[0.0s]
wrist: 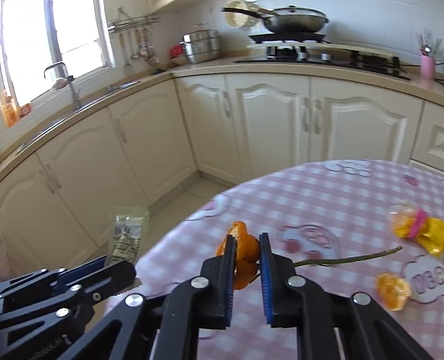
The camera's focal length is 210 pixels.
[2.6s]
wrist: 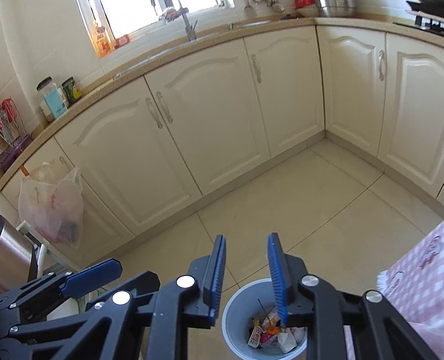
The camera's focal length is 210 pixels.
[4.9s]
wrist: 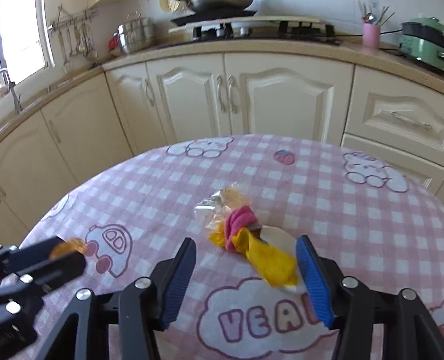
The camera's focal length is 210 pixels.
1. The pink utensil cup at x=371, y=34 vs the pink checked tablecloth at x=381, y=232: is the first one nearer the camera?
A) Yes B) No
B) No
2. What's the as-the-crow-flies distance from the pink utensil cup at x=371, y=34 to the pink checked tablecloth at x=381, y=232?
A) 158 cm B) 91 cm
B) 91 cm
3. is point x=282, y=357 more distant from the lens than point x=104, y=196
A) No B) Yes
A) No
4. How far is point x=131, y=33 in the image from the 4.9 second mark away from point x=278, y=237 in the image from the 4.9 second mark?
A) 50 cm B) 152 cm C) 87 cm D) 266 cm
B) 152 cm
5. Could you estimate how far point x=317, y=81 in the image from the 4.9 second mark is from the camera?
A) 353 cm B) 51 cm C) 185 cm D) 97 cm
B) 51 cm
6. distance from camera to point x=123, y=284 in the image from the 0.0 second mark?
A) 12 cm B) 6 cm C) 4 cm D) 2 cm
A) 12 cm
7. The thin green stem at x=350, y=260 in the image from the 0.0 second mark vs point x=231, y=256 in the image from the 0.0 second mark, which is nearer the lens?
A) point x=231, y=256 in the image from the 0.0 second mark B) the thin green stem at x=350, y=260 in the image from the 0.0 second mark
A) point x=231, y=256 in the image from the 0.0 second mark
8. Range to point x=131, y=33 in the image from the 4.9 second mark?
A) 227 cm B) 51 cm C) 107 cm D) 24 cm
C) 107 cm
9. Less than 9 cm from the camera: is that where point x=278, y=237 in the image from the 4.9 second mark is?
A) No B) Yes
A) No
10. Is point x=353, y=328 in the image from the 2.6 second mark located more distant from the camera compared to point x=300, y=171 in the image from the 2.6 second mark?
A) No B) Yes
A) No
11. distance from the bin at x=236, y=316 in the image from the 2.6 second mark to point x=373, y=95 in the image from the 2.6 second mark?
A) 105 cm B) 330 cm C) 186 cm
A) 105 cm
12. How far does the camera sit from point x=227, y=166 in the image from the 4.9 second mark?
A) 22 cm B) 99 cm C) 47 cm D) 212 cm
A) 22 cm
